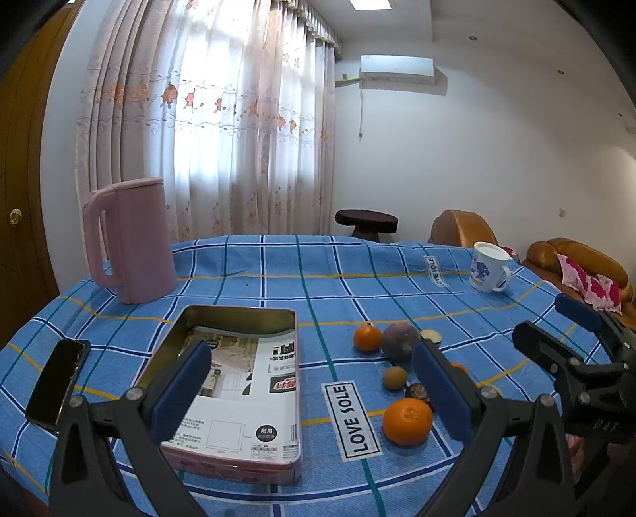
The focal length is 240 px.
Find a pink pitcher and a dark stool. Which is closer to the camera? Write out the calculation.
Pink pitcher: at (138, 245), depth ≈ 33.2 cm
Dark stool: at (369, 223), depth ≈ 209.1 cm
Compare the depths: 33.2 < 209.1
Answer: pink pitcher
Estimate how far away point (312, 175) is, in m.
2.134
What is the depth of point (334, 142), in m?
2.314
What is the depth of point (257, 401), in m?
0.214
